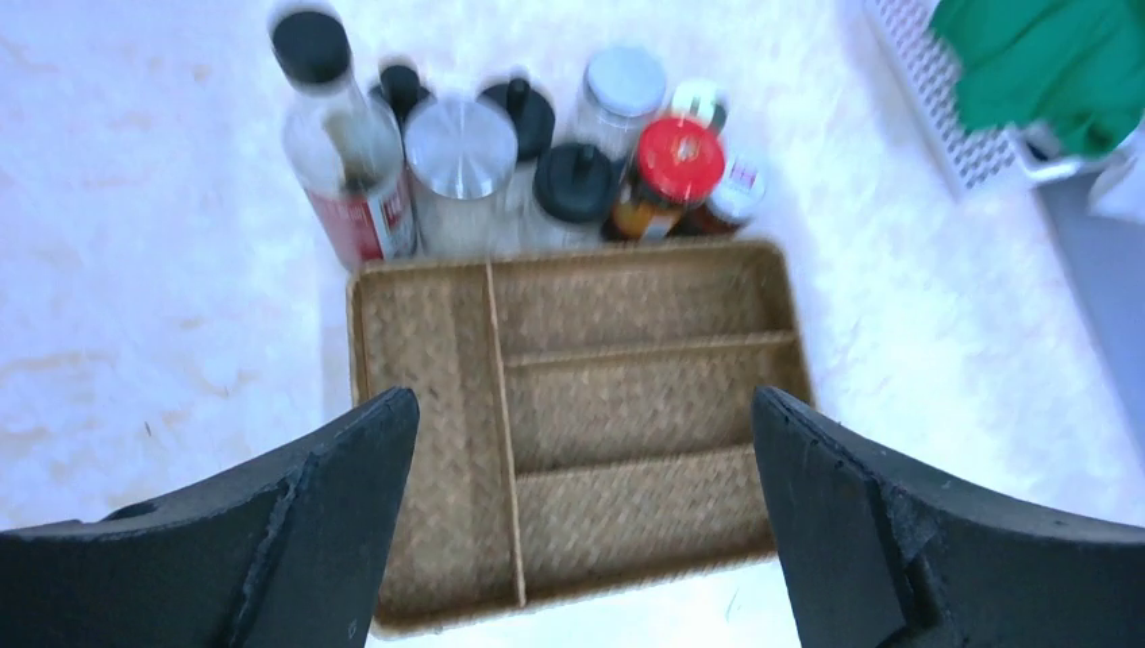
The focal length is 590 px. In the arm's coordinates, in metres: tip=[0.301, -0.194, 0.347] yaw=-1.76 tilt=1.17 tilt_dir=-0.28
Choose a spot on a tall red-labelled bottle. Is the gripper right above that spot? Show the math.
Tall red-labelled bottle: pixel (344, 150)
Spot straight below the gripper: (493, 466)
Offset right in the image ≈ -0.098 m
Offset up in the image ≈ 0.154 m
Image right, in the arm's axes = (cos(yaw), sin(yaw)) = (cos(-1.76), sin(-1.76)) = (-0.188, -0.982)
Image up, in the arm's axes = (-sin(yaw), cos(yaw)) = (0.982, -0.188)
Move = offset right × image right + offset up × image up = -0.098 × (-0.188, -0.982) + 0.154 × (0.982, -0.188) = (0.170, 0.067) m
New position = tip + move = (0.301, -0.194) + (0.170, 0.067) = (0.471, -0.127) m
Distance to move = √(0.170² + 0.067²) = 0.183 m
Lined up (within 0.02 m)? 0.183 ≥ 0.02, so no
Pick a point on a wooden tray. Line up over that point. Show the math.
Wooden tray: pixel (635, 398)
Spot straight below the gripper: (493, 466)
Offset right in the image ≈ 0.119 m
Offset up in the image ≈ 0.058 m
Image right, in the arm's axes = (cos(yaw), sin(yaw)) = (cos(-1.76), sin(-1.76)) = (-0.188, -0.982)
Image up, in the arm's axes = (-sin(yaw), cos(yaw)) = (0.982, -0.188)
Move = offset right × image right + offset up × image up = 0.119 × (-0.188, -0.982) + 0.058 × (0.982, -0.188) = (0.035, -0.128) m
New position = tip + move = (0.301, -0.194) + (0.035, -0.128) = (0.336, -0.322) m
Distance to move = √(0.035² + (-0.128)²) = 0.133 m
Lined up before moving (within 0.02 m)? 0.133 ≥ 0.02, so no
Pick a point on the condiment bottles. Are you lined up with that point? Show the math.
Condiment bottles: pixel (463, 141)
Spot straight below the gripper: (493, 466)
Offset right in the image ≈ -0.037 m
Offset up in the image ≈ 0.187 m
Image right, in the arm's axes = (cos(yaw), sin(yaw)) = (cos(-1.76), sin(-1.76)) = (-0.188, -0.982)
Image up, in the arm's axes = (-sin(yaw), cos(yaw)) = (0.982, -0.188)
Move = offset right × image right + offset up × image up = -0.037 × (-0.188, -0.982) + 0.187 × (0.982, -0.188) = (0.191, 0.001) m
New position = tip + move = (0.301, -0.194) + (0.191, 0.001) = (0.492, -0.193) m
Distance to move = √(0.191² + 0.001²) = 0.191 m
Lined up (within 0.02 m)? 0.191 ≥ 0.02, so no
